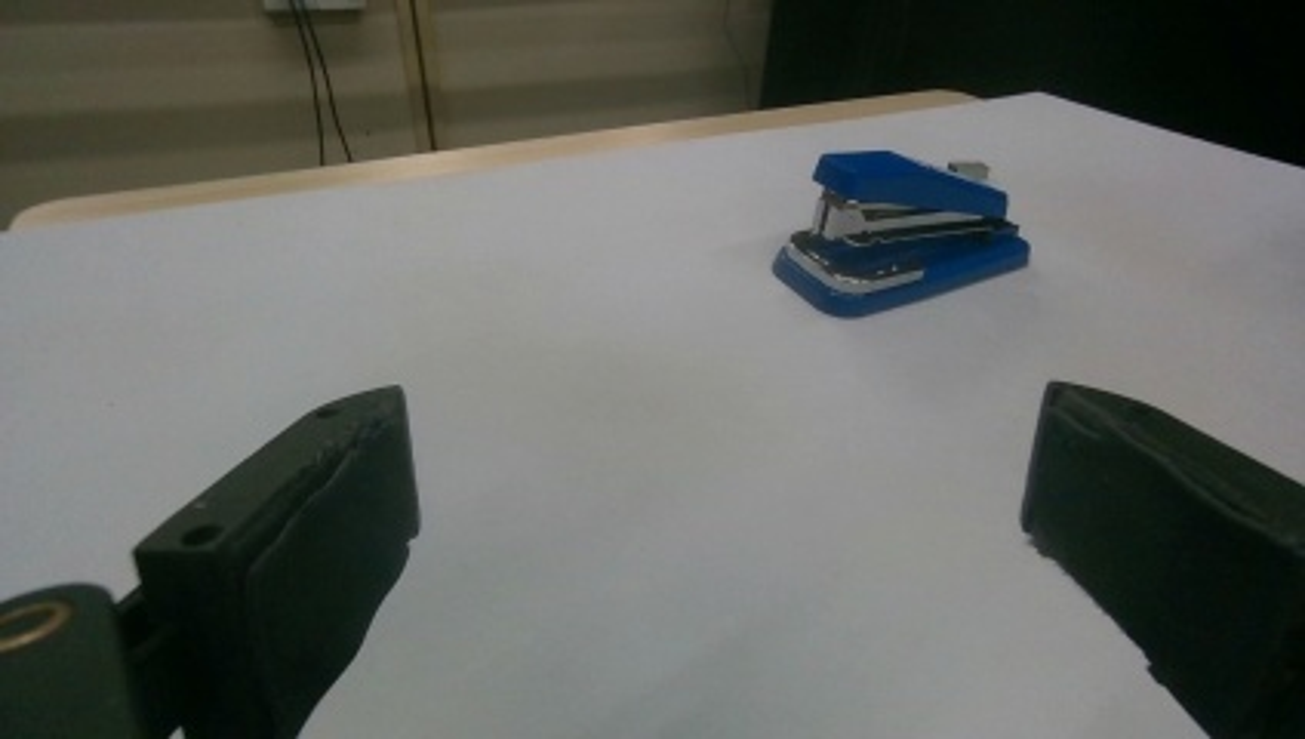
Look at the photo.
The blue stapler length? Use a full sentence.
Lengthwise, the blue stapler comes in at around 11.1 cm.

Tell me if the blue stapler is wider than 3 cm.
yes

